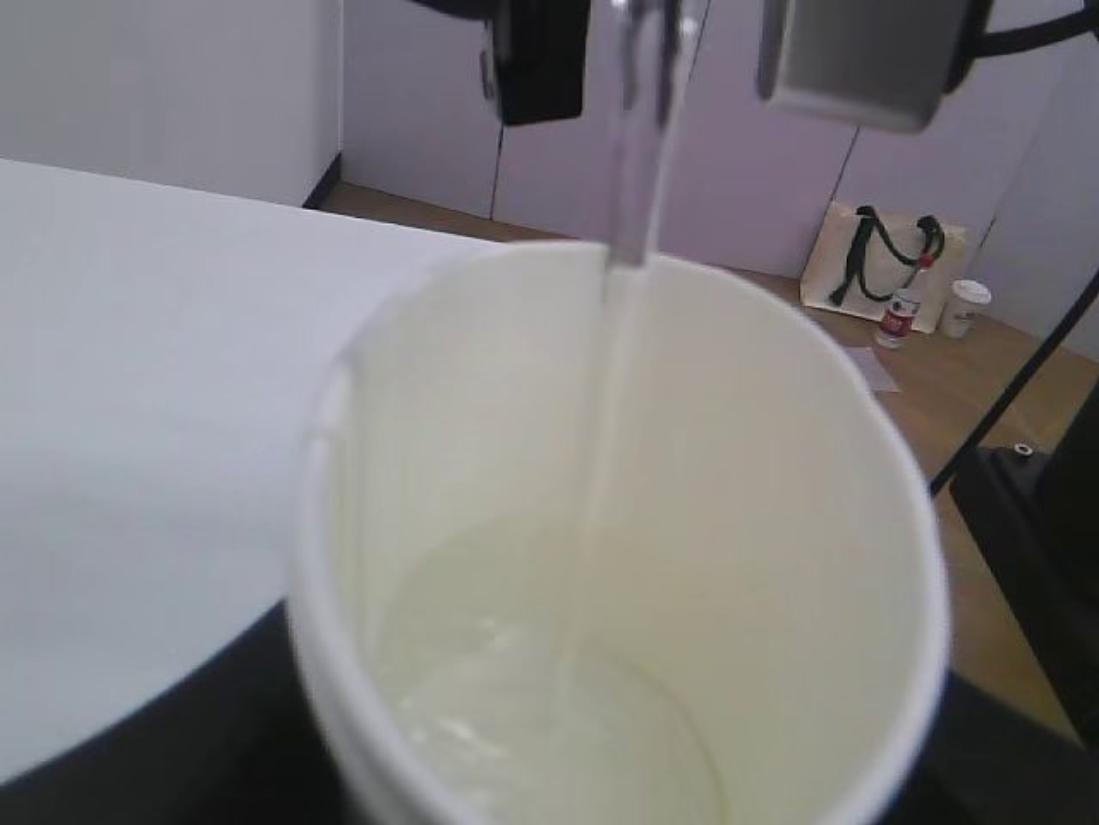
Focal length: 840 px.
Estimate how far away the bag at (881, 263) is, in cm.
197.6
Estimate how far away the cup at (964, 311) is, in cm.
196.5
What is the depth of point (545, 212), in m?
2.06
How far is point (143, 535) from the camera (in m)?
0.28
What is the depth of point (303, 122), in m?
1.68
